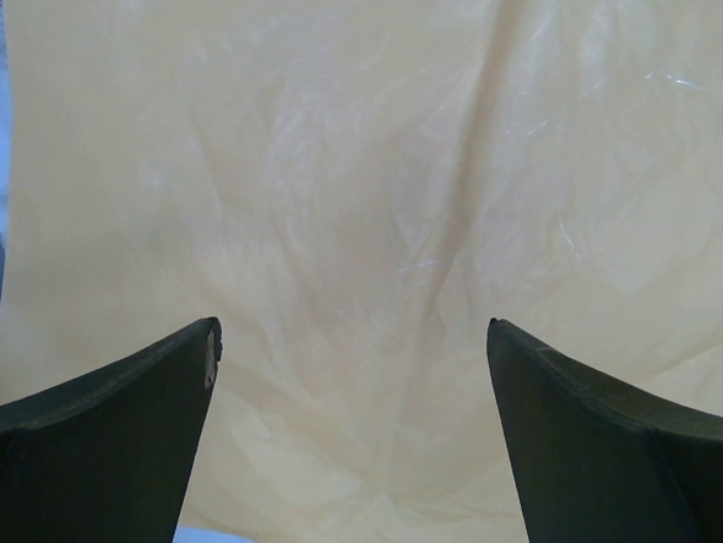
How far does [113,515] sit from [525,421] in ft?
0.295

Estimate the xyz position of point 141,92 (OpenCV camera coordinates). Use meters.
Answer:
(-0.134, -0.109, 0.293)

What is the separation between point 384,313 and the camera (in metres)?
0.320

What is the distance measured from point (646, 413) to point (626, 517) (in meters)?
0.016

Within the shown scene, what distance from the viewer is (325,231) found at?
1.014 feet

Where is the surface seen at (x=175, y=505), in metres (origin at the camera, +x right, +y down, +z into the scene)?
(-0.046, 0.058, 0.119)

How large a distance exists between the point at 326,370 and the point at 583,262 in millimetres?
186

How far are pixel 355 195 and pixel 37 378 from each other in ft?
0.823

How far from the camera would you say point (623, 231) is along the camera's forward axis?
0.991ft

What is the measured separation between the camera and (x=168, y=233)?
12.32 inches

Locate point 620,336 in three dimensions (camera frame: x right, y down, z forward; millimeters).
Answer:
(176, 44, 319)

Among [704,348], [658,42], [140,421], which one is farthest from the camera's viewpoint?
[704,348]

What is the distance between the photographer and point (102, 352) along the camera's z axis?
0.334 meters

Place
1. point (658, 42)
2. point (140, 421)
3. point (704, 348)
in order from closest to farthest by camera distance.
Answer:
point (140, 421)
point (658, 42)
point (704, 348)

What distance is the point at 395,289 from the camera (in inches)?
12.46

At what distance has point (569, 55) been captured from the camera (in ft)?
0.911

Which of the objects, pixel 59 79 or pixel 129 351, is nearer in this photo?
pixel 59 79

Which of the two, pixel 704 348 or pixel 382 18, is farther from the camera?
pixel 704 348

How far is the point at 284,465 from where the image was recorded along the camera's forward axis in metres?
0.350

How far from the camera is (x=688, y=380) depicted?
1.068 feet

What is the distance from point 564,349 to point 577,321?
2.2 cm

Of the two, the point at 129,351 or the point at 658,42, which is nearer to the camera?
the point at 658,42

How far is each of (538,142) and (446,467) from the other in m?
0.233
